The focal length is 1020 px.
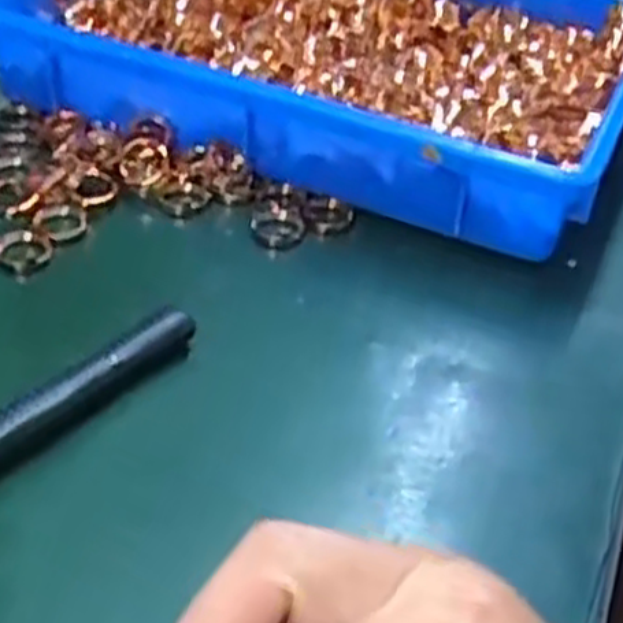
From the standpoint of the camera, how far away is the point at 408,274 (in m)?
0.531

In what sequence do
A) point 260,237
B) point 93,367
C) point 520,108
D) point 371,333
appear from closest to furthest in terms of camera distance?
1. point 93,367
2. point 371,333
3. point 260,237
4. point 520,108

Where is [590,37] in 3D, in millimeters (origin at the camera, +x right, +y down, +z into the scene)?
(172, -167, 639)

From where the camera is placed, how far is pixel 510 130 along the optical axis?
58.0 centimetres

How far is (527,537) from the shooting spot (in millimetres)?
408

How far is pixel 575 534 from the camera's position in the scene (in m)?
0.411

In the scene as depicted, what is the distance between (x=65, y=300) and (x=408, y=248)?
180 mm

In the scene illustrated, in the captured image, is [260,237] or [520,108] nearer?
[260,237]

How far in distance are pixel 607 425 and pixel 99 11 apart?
398 millimetres

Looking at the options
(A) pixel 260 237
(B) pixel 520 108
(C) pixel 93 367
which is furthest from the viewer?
(B) pixel 520 108

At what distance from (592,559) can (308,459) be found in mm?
124

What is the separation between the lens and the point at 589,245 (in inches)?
21.71

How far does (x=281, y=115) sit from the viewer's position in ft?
1.774

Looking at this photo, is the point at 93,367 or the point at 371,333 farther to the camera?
the point at 371,333

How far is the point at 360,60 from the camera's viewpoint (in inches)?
24.97

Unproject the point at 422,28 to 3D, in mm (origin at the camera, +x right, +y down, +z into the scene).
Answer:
(73, -184, 683)

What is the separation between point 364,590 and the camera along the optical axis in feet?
0.712

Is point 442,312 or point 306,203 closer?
point 442,312

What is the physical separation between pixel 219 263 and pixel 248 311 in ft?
0.130

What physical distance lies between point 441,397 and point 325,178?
0.155m

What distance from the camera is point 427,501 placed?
416 millimetres

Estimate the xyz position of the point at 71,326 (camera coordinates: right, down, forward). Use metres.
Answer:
(-0.116, 0.008, 0.502)

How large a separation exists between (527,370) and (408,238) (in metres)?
0.114
